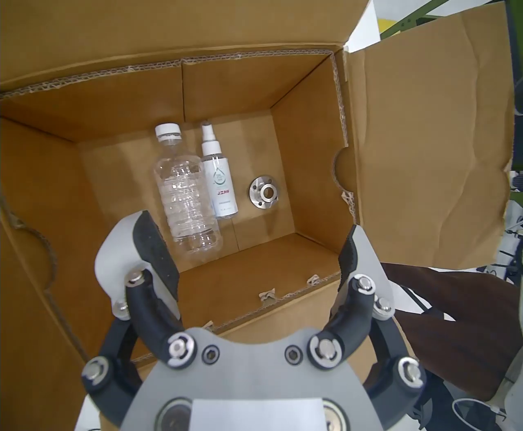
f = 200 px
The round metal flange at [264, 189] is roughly 4.6 cm across.
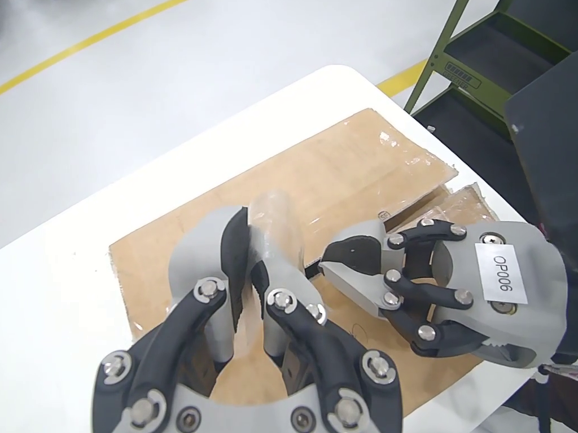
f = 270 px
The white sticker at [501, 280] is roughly 2.0 cm across.
